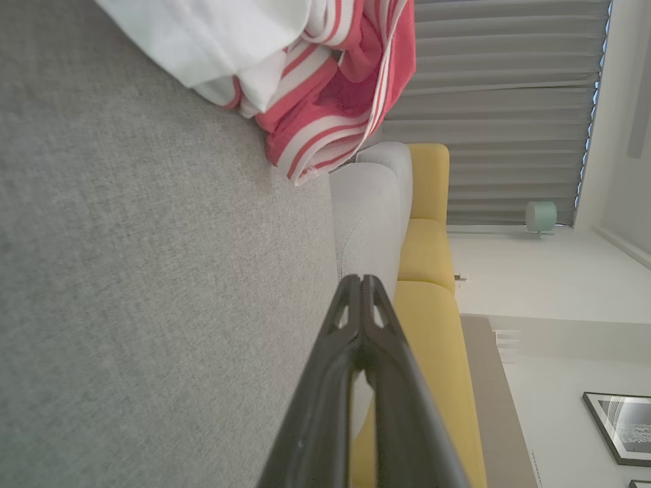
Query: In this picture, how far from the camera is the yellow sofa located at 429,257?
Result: 78 in
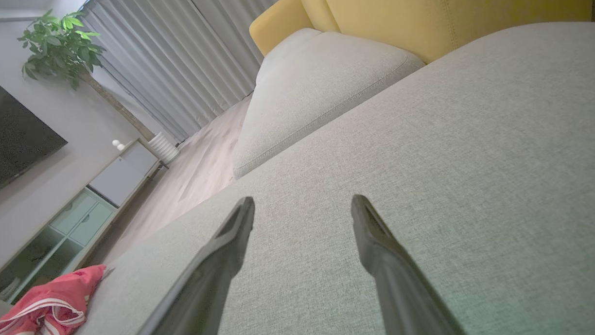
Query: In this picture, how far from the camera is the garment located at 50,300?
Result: 14 in
